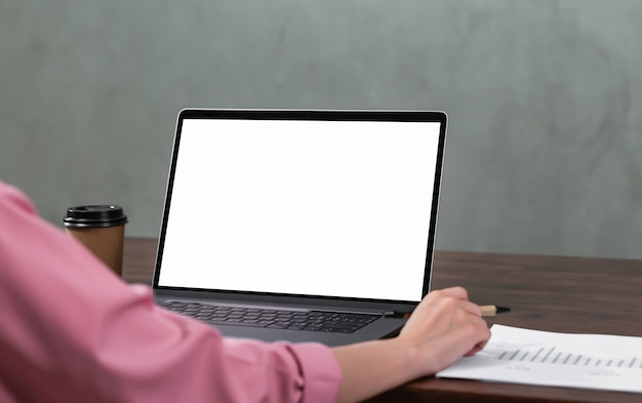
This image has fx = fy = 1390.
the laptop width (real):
37 cm
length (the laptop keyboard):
27 cm
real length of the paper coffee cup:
10 cm
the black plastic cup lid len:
9 cm
